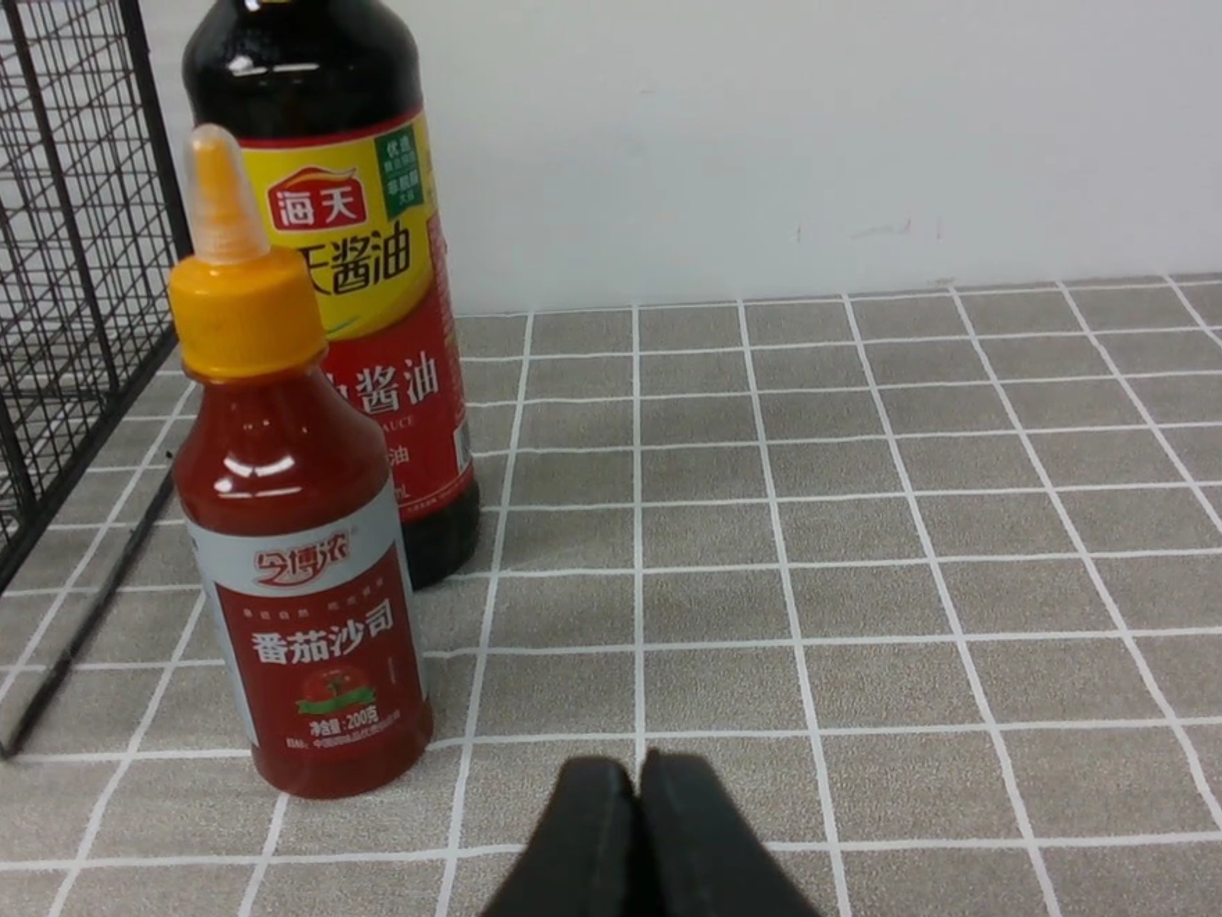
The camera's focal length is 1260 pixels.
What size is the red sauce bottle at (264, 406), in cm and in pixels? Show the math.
Real size ≈ 17.1 cm
Edge pixels: (191, 141), (370, 788)
Apparent size = sqrt((370 - 191)^2 + (788 - 141)^2) = 671 px
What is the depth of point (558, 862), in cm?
9.4
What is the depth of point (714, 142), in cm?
56.4
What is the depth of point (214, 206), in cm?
27.0
